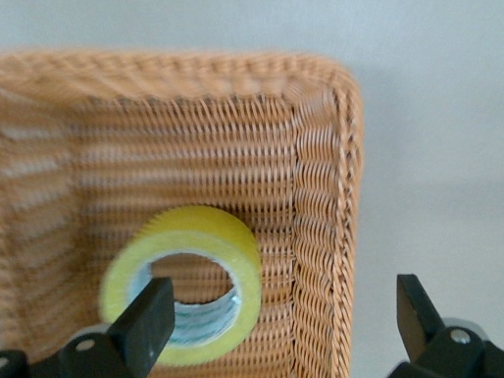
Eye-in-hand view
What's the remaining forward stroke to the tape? 11.5 cm
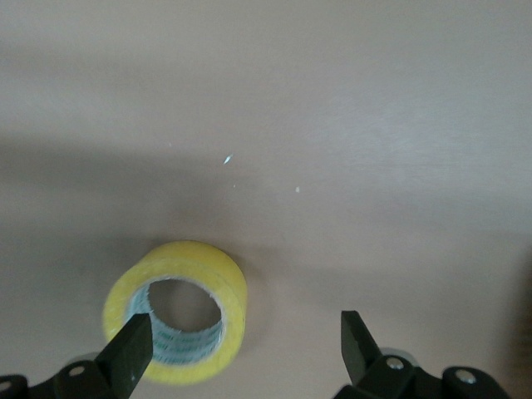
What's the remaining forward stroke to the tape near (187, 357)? 9.2 cm
